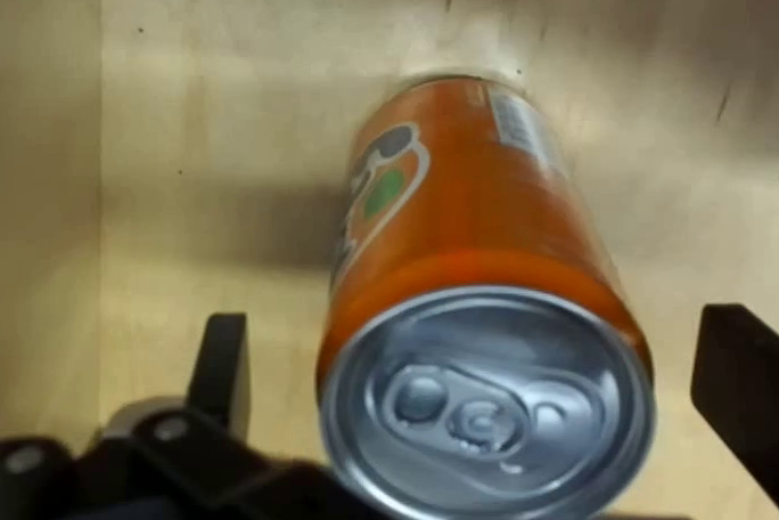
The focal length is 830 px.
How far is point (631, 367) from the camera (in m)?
0.129
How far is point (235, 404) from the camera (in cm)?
13.1
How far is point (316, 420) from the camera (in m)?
0.273
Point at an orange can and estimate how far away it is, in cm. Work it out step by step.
Position in the image: (483, 352)
Endpoints: (329, 313), (617, 290)
Size in pixels = sqrt((617 - 329)^2 + (313 - 290)^2) = 289 px
Real size ≈ 4.6 cm
Distance from the camera = focal length * real size / size in pixels = 830 * 4.6 / 289 = 13.2 cm
